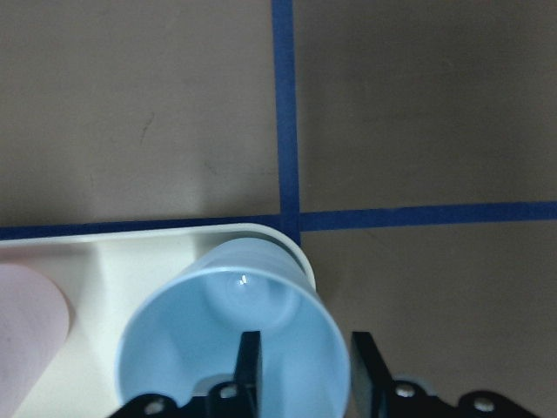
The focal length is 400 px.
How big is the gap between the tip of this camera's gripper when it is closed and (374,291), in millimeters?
69

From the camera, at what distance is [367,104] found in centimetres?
19.8

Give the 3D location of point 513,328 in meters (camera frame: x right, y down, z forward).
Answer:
(0.127, 0.065, 0.220)

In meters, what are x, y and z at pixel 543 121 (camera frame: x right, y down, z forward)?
(0.131, -0.044, 0.200)

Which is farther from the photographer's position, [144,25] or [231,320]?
[231,320]

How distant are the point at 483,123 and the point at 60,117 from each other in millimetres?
209

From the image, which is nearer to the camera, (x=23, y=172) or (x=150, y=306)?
(x=150, y=306)

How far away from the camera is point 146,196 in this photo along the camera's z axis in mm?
206

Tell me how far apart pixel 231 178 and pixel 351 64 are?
0.081 meters

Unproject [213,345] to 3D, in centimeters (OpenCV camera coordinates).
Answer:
(-3.3, 6.6, 19.8)

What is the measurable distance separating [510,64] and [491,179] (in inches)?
2.22

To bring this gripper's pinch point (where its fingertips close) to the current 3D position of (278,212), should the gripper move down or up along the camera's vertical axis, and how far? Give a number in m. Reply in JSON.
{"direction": "up", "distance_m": 0.056}

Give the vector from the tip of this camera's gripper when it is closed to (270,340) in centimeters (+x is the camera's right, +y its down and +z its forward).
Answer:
(-1.8, 1.0, 5.1)

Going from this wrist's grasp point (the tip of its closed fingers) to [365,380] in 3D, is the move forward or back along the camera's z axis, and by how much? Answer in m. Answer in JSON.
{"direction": "back", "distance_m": 0.038}

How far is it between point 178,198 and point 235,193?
0.029 m

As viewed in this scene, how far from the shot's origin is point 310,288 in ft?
0.559

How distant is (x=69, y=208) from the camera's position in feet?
0.678

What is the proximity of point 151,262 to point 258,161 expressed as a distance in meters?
0.077

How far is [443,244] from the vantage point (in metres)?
0.211

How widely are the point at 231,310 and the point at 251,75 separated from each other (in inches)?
4.75

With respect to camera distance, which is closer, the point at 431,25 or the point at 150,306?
the point at 150,306

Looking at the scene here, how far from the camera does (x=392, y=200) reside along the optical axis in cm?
20.7

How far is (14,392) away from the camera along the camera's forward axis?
0.160 m

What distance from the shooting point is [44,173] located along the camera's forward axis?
20.3cm

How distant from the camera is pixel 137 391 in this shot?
0.143 meters
